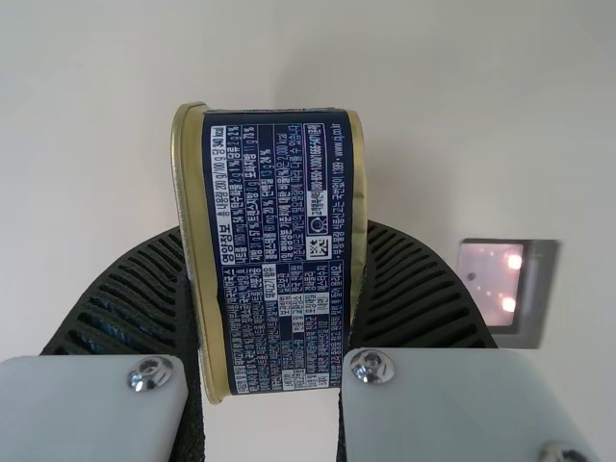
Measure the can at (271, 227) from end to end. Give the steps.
Physical size ≈ 7.7 cm
Opposite edges: (265, 111), (281, 391)
Apparent size = sqrt((281 - 265)^2 + (391 - 111)^2) = 280 px
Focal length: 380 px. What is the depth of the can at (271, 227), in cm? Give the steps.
Depth = focal length * physical size / apparent size = 380 * 7.7 / 280 = 10.4 cm
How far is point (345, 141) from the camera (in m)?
0.091
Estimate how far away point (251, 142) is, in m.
0.089
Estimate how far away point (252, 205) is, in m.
0.092
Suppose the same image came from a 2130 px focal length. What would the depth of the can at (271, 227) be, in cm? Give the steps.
Depth = focal length * physical size / apparent size = 2130 * 7.7 / 280 = 58.6 cm
